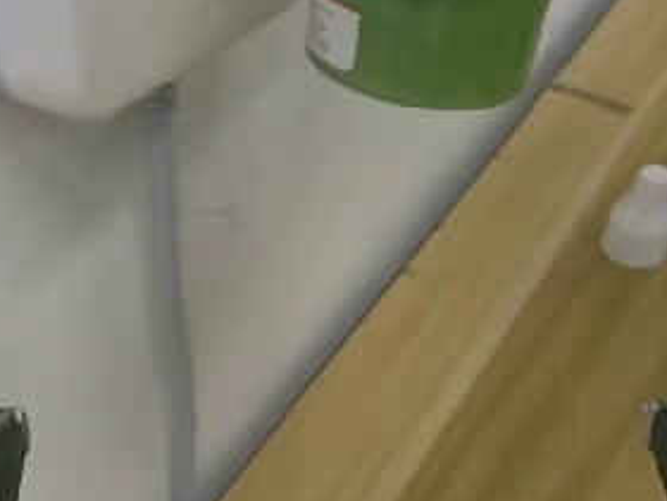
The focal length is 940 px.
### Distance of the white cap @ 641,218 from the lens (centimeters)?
41.9 cm

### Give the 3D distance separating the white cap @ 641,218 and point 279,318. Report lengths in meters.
0.179 m

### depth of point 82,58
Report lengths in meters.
0.175 m

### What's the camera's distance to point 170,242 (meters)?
0.253 m

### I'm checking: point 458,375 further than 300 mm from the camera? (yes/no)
yes

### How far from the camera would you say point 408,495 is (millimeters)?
326 mm

